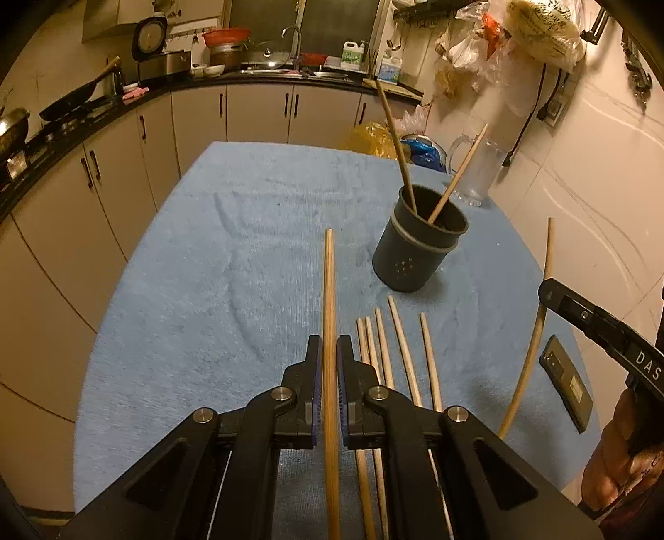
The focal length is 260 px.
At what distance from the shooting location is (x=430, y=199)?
0.876 feet

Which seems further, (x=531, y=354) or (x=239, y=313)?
(x=239, y=313)

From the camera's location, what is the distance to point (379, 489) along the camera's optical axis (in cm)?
14.8

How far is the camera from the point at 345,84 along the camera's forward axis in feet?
3.50

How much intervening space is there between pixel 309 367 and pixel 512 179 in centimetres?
83.0

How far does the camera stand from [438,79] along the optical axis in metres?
0.82

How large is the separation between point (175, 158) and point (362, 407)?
1729mm

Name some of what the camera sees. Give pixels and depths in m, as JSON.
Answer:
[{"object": "towel", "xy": [187, 270], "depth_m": 0.255}]

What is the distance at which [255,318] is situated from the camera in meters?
0.24

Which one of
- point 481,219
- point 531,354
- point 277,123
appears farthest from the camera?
point 277,123

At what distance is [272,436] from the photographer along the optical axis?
0.200 feet

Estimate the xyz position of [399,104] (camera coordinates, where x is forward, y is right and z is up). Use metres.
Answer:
(1.129, 0.380, 0.948)

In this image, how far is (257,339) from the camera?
0.730 feet

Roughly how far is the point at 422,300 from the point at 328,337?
20.4 centimetres

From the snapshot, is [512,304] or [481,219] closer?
[512,304]

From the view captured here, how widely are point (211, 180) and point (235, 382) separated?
335 mm

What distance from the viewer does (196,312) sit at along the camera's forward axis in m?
0.23

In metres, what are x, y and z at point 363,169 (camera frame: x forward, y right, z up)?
(0.483, 0.067, 0.219)
